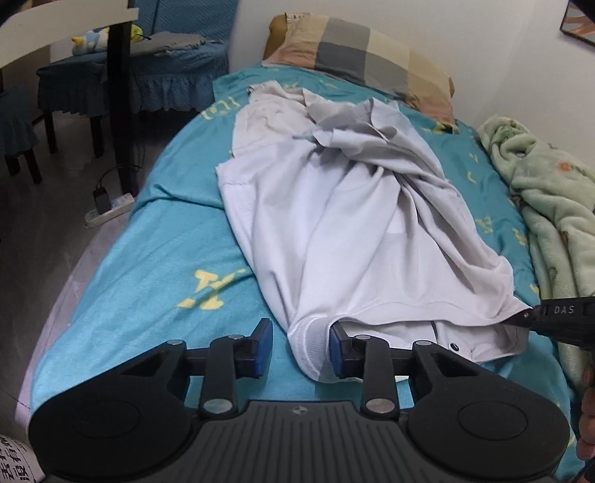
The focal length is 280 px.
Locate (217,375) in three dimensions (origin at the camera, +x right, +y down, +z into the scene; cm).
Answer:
(-2.5, 3.4, 7.5)

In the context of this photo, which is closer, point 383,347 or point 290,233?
point 383,347

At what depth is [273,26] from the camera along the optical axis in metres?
0.751

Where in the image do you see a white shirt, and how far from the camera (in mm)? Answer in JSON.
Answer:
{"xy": [353, 230], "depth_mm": 203}

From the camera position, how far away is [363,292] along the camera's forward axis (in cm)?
18.8

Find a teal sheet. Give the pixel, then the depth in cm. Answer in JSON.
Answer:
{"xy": [149, 268], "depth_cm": 19.5}

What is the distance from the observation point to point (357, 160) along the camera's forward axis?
25.4 cm

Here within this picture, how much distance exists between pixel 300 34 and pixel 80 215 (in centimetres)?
92.2

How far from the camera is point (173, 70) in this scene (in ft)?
2.283

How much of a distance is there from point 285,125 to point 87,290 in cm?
29.4

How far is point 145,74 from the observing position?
670 millimetres

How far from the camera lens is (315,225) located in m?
0.213

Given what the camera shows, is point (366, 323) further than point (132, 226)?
No

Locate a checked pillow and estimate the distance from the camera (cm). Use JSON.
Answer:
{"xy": [364, 45], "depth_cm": 71.6}

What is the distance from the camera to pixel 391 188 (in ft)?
0.788

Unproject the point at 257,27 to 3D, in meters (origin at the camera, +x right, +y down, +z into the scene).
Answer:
(-0.189, -1.031, 0.899)

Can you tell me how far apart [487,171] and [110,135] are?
1.350m

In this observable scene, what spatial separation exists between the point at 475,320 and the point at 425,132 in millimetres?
463

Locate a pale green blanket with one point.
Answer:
(550, 201)

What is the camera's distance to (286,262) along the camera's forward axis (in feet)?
0.630
